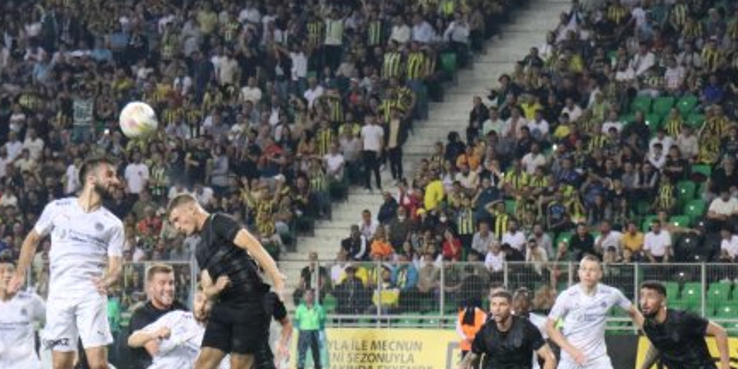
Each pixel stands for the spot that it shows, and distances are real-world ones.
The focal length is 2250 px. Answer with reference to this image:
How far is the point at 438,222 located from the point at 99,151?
30.4 feet

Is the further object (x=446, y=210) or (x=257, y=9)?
(x=257, y=9)

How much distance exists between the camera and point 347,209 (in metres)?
48.8

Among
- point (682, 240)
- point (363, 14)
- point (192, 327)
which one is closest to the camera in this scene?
point (192, 327)

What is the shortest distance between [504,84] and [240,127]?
6073 mm

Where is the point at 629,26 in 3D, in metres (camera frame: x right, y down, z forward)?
(5.72, -3.47, 49.79)

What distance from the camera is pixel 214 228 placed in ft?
55.8

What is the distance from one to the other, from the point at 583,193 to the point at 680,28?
20.2 ft

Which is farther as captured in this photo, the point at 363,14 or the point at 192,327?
the point at 363,14

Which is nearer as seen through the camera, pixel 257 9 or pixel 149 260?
pixel 149 260

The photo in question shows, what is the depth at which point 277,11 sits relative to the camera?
54.3m

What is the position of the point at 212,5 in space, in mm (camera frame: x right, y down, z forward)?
(-3869, -4418, 55664)

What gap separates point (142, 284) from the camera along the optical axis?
1775 inches

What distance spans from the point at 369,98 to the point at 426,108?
4.59 ft

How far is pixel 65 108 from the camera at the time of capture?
53.2 meters

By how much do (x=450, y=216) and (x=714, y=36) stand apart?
7.42 m

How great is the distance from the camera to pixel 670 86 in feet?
156

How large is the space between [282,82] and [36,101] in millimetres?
6219

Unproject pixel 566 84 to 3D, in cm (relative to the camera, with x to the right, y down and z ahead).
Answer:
(421, -213, 4827)

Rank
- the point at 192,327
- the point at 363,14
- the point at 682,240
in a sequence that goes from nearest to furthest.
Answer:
the point at 192,327, the point at 682,240, the point at 363,14

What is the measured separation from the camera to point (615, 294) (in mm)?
25187

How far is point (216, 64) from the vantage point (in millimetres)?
52918

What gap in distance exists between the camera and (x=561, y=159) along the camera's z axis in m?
45.8
